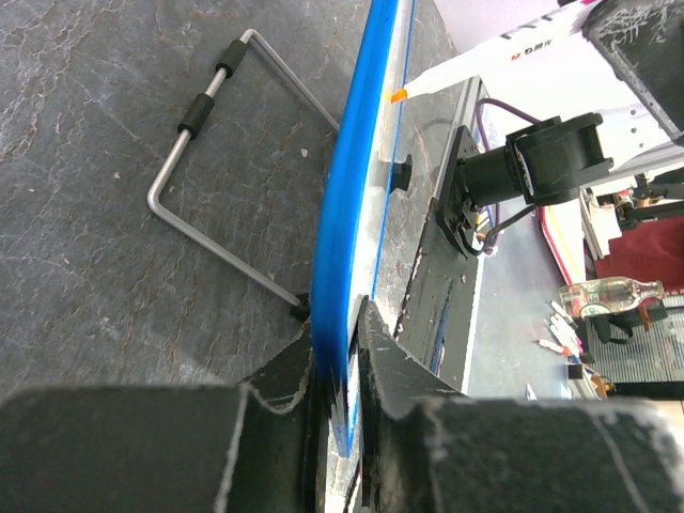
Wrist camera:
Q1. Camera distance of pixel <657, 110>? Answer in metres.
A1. Roughly 0.170 metres from the viewpoint.

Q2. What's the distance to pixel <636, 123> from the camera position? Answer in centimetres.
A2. That's 42.3 centimetres.

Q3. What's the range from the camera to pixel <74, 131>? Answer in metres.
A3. It's roughly 0.174 metres from the lens.

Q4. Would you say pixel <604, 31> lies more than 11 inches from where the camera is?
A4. Nope

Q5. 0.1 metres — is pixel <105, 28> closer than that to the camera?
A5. Nope

